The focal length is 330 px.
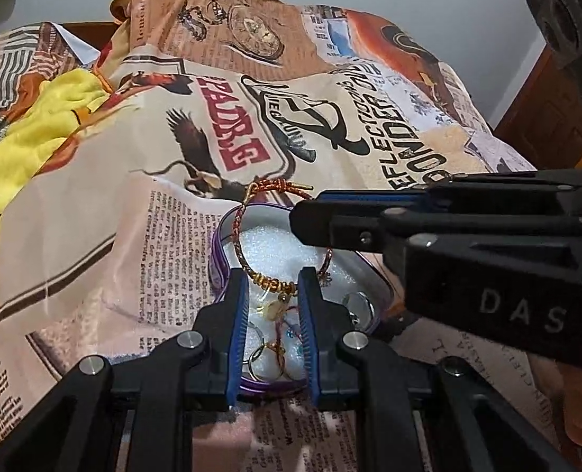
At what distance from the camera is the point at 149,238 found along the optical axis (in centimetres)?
17.3

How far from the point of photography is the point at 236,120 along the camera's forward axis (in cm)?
27.1

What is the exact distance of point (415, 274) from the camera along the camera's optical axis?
6.9cm

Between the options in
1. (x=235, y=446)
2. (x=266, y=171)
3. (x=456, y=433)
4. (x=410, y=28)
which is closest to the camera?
(x=456, y=433)

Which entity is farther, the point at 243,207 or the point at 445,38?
the point at 445,38

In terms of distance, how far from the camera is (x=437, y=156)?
0.298 m

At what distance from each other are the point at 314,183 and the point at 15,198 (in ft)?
0.805

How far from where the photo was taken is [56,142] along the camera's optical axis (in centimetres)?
26.1

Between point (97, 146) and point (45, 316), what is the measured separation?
127mm

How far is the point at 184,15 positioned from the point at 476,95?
2054 millimetres

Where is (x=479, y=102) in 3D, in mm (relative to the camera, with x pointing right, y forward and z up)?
(1322, 1834, 874)

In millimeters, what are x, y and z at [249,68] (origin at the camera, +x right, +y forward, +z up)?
(-64, 462, 263)

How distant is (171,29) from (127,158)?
0.331 meters

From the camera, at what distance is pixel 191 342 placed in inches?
3.12

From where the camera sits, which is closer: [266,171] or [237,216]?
[237,216]

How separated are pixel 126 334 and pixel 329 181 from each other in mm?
194

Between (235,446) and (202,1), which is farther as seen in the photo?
(202,1)

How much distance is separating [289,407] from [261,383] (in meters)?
0.033

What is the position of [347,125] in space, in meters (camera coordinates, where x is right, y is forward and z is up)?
(0.058, 0.311, 0.111)

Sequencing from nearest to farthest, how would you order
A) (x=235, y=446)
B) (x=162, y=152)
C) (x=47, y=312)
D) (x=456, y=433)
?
(x=456, y=433) < (x=235, y=446) < (x=47, y=312) < (x=162, y=152)

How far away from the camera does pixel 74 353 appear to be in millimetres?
133

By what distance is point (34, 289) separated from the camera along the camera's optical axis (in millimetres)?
160

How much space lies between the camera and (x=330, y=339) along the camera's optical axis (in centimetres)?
8.7
